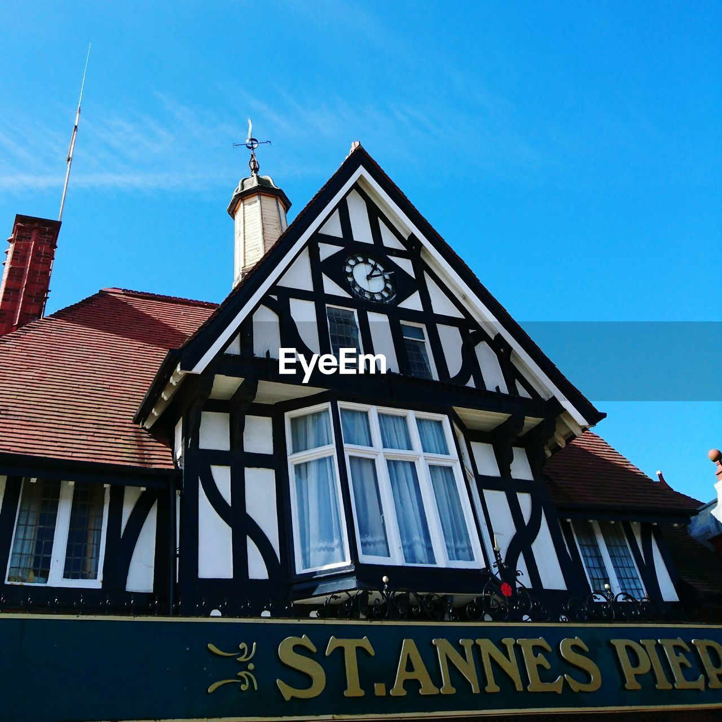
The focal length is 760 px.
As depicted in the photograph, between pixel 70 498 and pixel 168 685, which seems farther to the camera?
pixel 70 498

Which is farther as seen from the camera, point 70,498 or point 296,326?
point 296,326

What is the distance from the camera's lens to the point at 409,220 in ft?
49.1

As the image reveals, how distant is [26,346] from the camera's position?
14.0 m

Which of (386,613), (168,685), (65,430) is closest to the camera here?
(168,685)

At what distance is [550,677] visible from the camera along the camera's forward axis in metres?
9.76

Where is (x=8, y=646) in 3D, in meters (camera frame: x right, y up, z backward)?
(-3.41, -2.76, -7.41)

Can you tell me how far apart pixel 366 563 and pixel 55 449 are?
4657mm

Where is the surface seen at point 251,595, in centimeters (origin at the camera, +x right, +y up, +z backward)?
(-143, -306, -999)

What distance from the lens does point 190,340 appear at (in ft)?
36.0

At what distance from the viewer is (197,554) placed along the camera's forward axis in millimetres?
10016

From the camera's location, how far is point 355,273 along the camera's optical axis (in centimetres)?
1418

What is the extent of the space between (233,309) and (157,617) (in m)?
5.05

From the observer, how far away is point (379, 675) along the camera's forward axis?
8758 millimetres

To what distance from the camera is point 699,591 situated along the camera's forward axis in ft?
43.9

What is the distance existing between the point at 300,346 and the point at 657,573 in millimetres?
7620

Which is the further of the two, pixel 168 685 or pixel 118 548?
pixel 118 548

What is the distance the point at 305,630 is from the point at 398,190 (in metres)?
9.17

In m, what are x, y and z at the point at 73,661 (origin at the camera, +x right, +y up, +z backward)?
(-2.84, -2.97, -7.55)

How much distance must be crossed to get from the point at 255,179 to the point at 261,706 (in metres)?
16.8

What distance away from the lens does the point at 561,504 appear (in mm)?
13336

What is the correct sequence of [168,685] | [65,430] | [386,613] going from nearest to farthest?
[168,685]
[386,613]
[65,430]

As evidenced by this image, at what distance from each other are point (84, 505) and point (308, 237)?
5812mm
